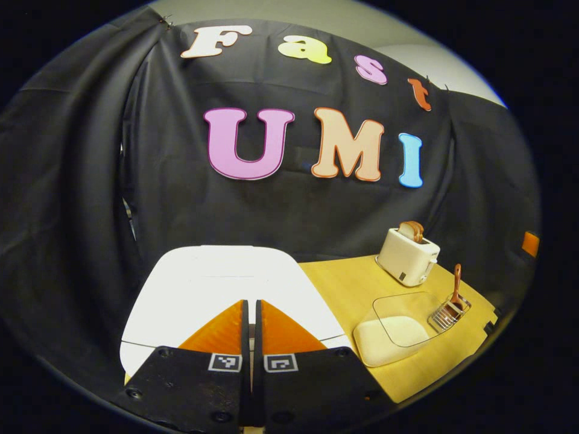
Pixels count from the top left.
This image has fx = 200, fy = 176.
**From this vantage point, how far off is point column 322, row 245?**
~804mm

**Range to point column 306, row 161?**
~656mm

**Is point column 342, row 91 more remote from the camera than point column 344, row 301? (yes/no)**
yes

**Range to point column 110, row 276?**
~390mm

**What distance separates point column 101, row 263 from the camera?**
~360mm

